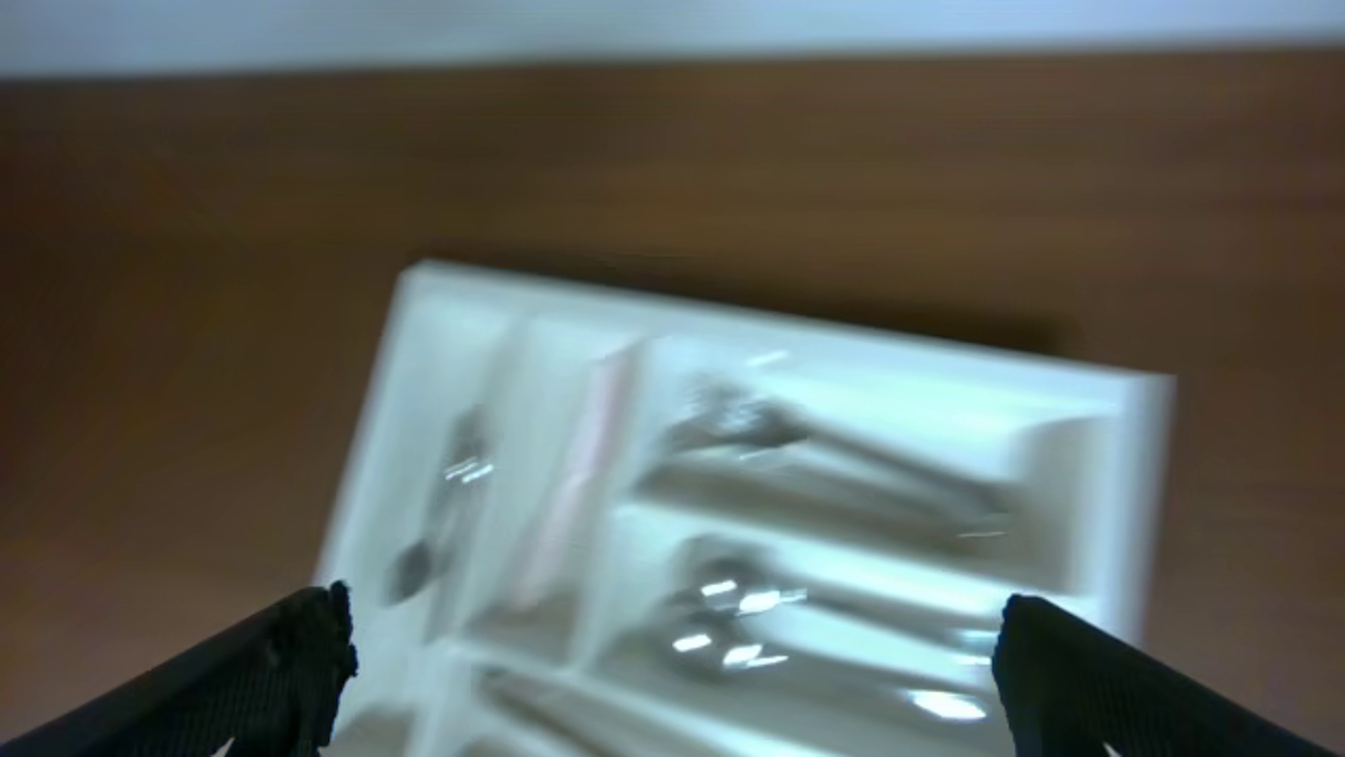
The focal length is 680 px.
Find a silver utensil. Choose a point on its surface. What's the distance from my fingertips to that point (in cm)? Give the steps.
Where the fingertips would meet: pixel (665, 626), depth ≈ 9.5 cm
Silver utensil: pixel (423, 560), depth ≈ 46.0 cm
Ahead = object depth - fingertip depth = 46.0 - 9.5 = 36.5 cm
Right of the fingertips ≈ -16.4 cm
Down from the fingertips ≈ 9.0 cm
Distance = √(ahead² + right² + down²) = √(36.5² + (-16.4)² + 9.0²) = 41.0 cm
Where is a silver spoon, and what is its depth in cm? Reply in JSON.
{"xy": [711, 650], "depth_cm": 40.0}
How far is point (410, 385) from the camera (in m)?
0.447
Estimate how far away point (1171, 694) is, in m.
0.065
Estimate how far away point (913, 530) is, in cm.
37.2
